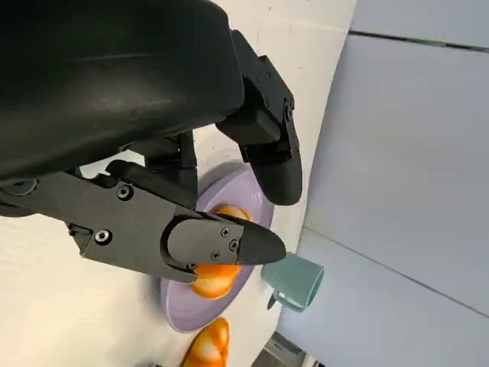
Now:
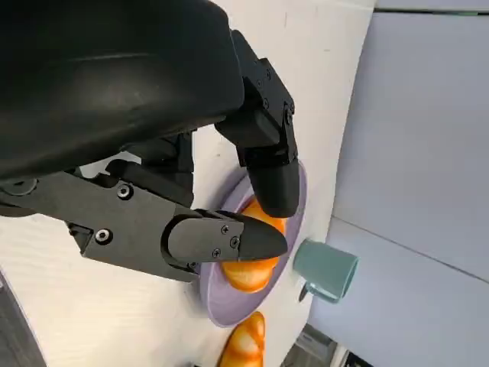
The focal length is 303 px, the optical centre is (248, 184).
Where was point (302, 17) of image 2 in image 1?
[276, 36]
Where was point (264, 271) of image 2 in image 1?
[227, 278]
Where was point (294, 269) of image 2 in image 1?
[263, 278]
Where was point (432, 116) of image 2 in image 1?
[399, 136]
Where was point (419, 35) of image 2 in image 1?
[388, 59]
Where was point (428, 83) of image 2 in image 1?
[395, 105]
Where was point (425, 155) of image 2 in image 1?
[391, 172]
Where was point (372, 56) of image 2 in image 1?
[346, 75]
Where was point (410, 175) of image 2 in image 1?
[377, 190]
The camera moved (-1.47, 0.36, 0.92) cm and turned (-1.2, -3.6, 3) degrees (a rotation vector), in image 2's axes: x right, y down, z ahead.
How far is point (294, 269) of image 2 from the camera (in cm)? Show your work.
In image 1: (263, 278)
Lens distortion: small
Corrected for the turn = (263, 278) rotated by (1.2, 3.6, -3) degrees = (287, 270)
Shift in x = 287 - 294 = -7 px, too small to triangulate
Depth: about 57.4 cm
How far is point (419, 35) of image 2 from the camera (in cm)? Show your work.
In image 1: (388, 59)
Lens distortion: small
Corrected for the turn = (388, 59) rotated by (1.2, 3.6, -3) degrees = (406, 39)
Shift in x = 406 - 419 = -13 px
Pixels from centre = 406 - 248 = 158 px
Depth = (focal length * move right - pixels from centre * move ahead) / shift = (303 * (-1.47) - 158 * 0.92) / (-13) = (-445.41 - 145.36) / (-13) = -590.77 / (-13) = 45.4 cm
